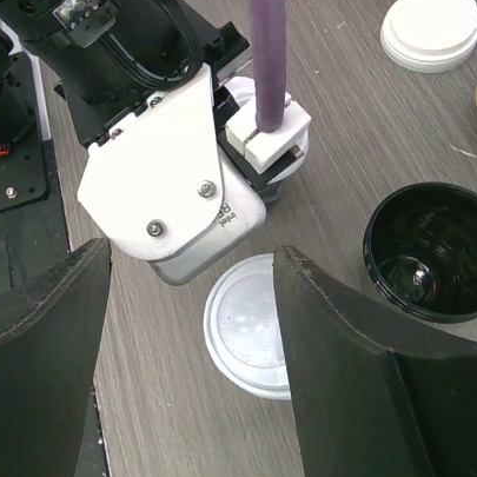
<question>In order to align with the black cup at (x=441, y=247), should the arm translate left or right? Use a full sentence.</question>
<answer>With the gripper as reference, the black cup at (x=441, y=247) sits to the right.</answer>
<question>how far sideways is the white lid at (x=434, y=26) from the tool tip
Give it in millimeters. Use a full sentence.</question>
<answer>The lateral move that lines the hand up with the white lid at (x=434, y=26) is 229 millimeters right.</answer>
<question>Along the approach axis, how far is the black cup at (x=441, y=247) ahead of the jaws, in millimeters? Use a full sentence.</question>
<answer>Moving straight along its axis, the tool tip reaches the level of the black cup at (x=441, y=247) after 109 millimeters.</answer>
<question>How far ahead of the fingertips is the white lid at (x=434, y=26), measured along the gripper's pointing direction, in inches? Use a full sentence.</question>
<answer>Along the tool axis, the white lid at (x=434, y=26) sits beyond the tool tip by 13.0 inches.</answer>
